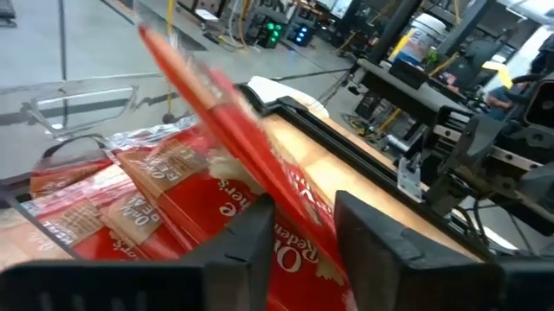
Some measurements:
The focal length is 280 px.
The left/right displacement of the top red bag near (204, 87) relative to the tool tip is 3.7cm left.
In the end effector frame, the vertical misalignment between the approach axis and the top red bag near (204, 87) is 4.5cm up.
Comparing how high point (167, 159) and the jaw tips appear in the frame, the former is higher.
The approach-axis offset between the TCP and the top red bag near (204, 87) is 0.7cm.
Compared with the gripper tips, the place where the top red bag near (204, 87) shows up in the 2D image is higher.
